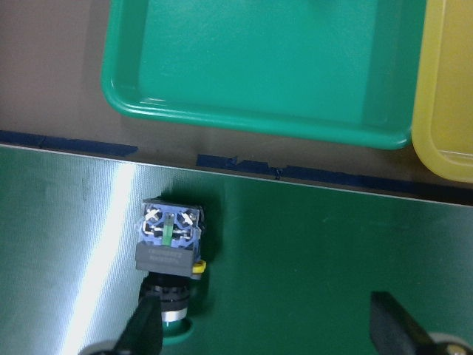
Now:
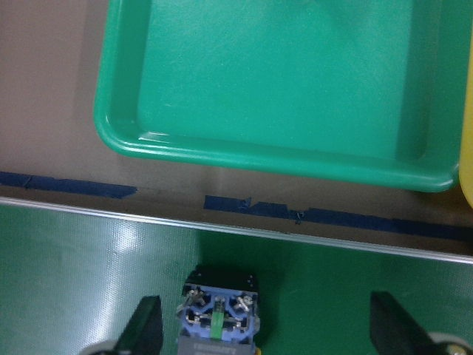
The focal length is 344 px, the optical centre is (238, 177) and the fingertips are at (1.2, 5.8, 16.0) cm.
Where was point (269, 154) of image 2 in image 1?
[252, 117]
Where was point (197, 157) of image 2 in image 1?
[191, 118]
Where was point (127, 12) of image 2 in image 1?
out of view
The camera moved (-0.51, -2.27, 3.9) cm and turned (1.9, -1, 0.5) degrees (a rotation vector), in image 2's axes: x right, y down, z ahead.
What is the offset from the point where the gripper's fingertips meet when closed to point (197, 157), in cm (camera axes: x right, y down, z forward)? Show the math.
In image 1: (191, 118)
Lens distortion: small
Without the rotation = (191, 118) rotated by (-1.9, 1, -0.5) degrees = (197, 130)
Parallax in y = 130 - 157 = -27 px
Pixels from centre = 130 - 177 = -47 px
Depth = (focal length * move down - pixels from centre * move ahead) / parallax = (344 * (-2.27) - (-47) * 3.9) / (-27) = (-780.88 - (-183.3)) / (-27) = -597.58 / (-27) = 22.1 cm
Right of the camera = (x - centre x) * depth / focal length = (197 - 238) * 22.1 / 344 = -2.6 cm
Down from the camera = (y - centre y) * depth / focal length = (157 - 177) * 22.1 / 344 = -1.3 cm
Offset = (right, down, depth) - fingertips = (-2.6, -1.3, 22.1) - (1.2, 5.8, 16.0) = (-3.8, -7.1, 6.1) cm
Would closing now pinch that exact spot? no
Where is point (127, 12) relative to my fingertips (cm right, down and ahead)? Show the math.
In image 1: out of view, so can't triangulate
Estimated depth ~ 23.5 cm
Right of the camera = (x - centre x) * depth / focal length = (127 - 238) * 23.5 / 344 = -7.6 cm
Down from the camera = (y - centre y) * depth / focal length = (12 - 177) * 23.5 / 344 = -11.3 cm
Offset = (right, down, depth) - fingertips = (-7.6, -11.3, 23.5) - (1.2, 5.8, 16.0) = (-8.8, -17.1, 7.5) cm
Would closing now pinch that exact spot? no
